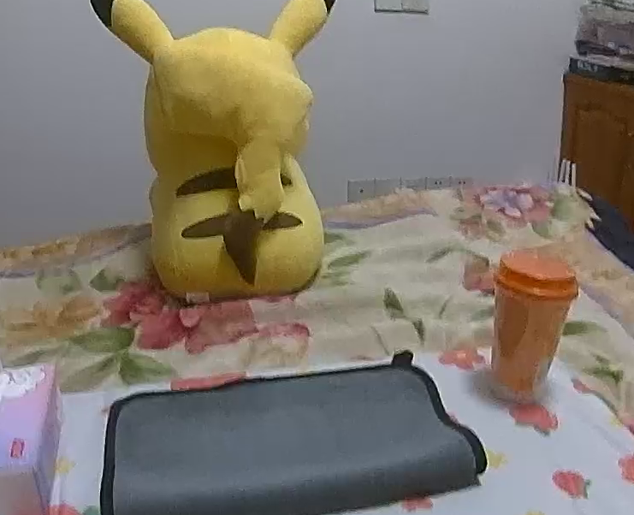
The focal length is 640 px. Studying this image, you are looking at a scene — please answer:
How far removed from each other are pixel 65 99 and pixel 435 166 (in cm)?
112.9

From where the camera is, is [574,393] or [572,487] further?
[574,393]

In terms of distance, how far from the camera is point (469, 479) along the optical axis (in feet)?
1.57

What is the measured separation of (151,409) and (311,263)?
36.9cm

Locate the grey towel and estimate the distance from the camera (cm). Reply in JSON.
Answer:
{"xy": [283, 453], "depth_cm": 49.8}

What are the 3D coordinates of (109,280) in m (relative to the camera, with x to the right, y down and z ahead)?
(-0.307, 0.027, 0.916)

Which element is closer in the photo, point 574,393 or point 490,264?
point 574,393

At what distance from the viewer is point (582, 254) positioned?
1.04 meters

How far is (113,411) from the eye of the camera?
55.4cm

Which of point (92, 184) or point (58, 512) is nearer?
point (58, 512)

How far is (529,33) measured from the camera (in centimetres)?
192.4

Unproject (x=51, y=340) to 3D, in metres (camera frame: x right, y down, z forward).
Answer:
(-0.336, 0.097, 0.757)

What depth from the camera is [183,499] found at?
1.407 feet

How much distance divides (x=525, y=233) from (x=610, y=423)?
59.0 cm

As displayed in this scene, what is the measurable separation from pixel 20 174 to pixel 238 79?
1.17 m

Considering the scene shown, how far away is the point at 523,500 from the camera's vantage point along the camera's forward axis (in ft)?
1.53

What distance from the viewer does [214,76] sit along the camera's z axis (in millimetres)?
745

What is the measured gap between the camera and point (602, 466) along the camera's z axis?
0.50 meters
